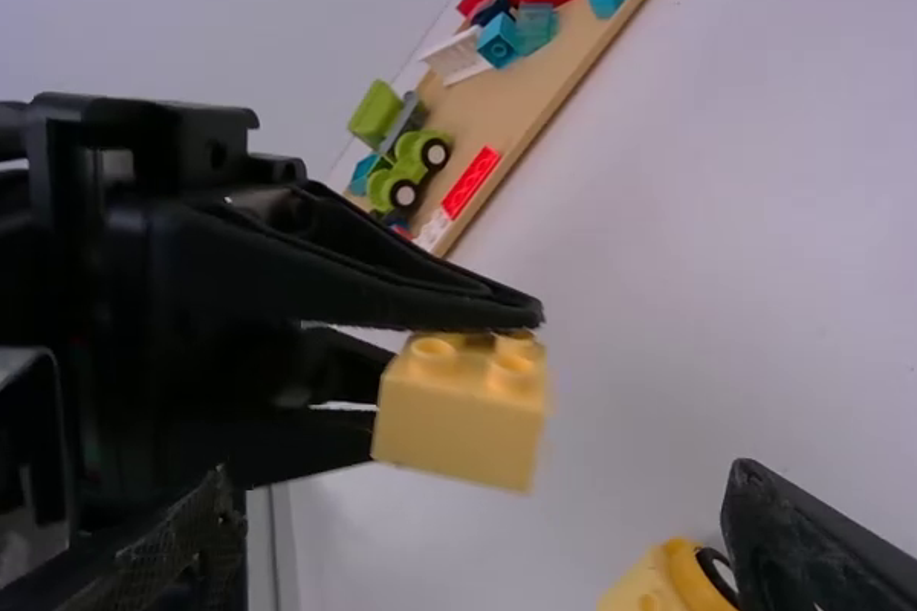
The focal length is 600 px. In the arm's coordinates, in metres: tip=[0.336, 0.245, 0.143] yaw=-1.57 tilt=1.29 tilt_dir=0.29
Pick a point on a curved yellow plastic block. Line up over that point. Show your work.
Curved yellow plastic block: at (462, 399)
Where the gripper would land: below the image
Gap right in the image ≈ -0.008 m
Gap up in the image ≈ 0.022 m
Image right, in the arm's axes = (cos(yaw), sin(yaw)) = (cos(-1.57), sin(-1.57)) = (0.001, -1.000)
Image up, in the arm's axes = (-sin(yaw), cos(yaw)) = (1.000, 0.001)
Move = gap right × image right + gap up × image up = -0.008 × (0.001, -1.000) + 0.022 × (1.000, 0.001) = (0.022, 0.008) m
New position = tip + move = (0.336, 0.245) + (0.022, 0.008) = (0.358, 0.253) m
Distance to move = √(0.022² + 0.008²) = 0.023 m
Lined up already (within 0.02 m)? 0.023 ≥ 0.02, so no
